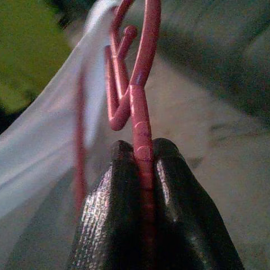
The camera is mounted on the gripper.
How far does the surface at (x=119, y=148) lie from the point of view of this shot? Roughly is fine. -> 8 cm or so.
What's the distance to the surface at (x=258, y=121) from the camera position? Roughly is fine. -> Maybe 82 cm.
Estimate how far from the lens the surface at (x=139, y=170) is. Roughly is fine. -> It's roughly 7 cm from the lens.
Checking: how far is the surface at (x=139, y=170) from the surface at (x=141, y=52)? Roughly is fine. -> It comes to 5 cm.
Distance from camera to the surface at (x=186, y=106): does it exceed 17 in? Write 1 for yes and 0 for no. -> 1
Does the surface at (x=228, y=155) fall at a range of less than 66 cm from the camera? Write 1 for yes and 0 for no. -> 0
